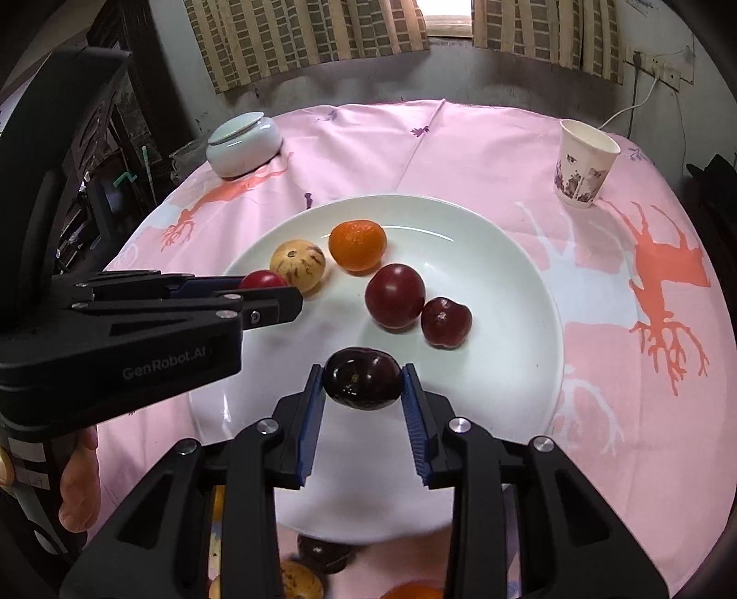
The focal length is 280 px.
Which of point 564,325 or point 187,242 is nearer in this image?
point 564,325

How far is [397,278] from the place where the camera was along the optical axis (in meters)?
0.17

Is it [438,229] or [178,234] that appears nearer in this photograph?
[438,229]

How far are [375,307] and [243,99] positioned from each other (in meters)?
1.36

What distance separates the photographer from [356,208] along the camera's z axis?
0.797 ft

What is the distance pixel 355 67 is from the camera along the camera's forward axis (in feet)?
2.52

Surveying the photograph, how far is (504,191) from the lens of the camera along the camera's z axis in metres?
0.26

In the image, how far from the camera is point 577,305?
173mm

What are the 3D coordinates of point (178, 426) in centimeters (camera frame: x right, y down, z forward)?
(-15.6, 10.5, 18.2)

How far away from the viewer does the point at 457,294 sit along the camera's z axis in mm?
199

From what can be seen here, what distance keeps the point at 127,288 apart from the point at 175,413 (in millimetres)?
144

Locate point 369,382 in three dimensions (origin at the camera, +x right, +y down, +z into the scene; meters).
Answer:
(0.002, 0.030, 0.103)

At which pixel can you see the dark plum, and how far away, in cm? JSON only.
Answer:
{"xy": [362, 379], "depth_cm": 10.3}

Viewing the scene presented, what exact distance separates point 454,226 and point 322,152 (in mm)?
275

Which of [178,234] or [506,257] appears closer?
[506,257]

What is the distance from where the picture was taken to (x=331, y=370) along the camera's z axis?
10.8 centimetres

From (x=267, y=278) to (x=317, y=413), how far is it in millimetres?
81

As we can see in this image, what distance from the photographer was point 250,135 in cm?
37.3
